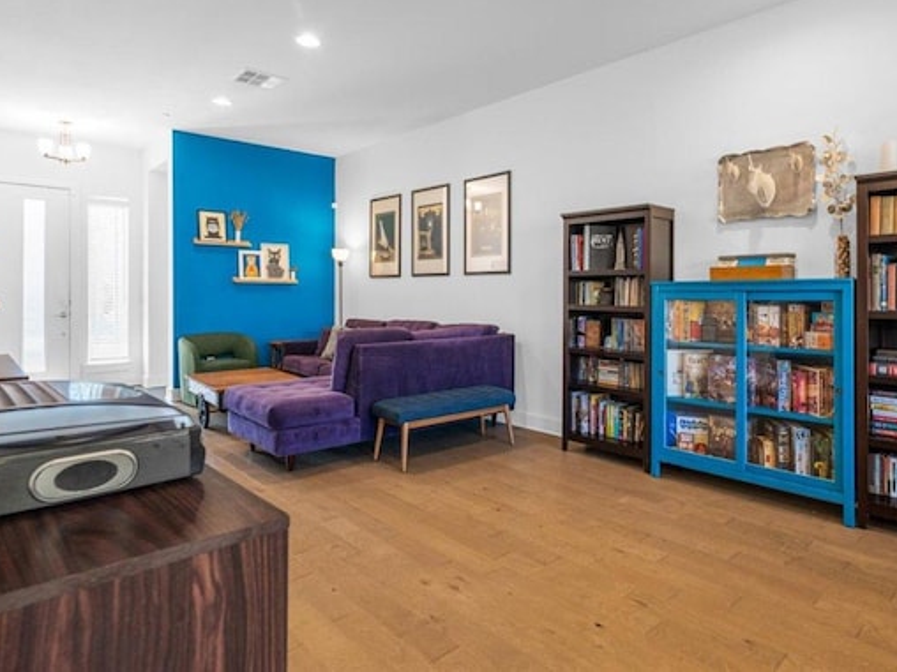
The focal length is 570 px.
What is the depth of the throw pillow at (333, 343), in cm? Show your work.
Endpoints: (340, 326), (324, 359)
Physical size ~ 40.1 cm
Size in pixels = sqrt((340 - 324)**2 + (359 - 326)**2) = 37 px
Distance from the camera = focal length * physical size / size in pixels = 570 * 40.1 / 37 = 617.8 cm
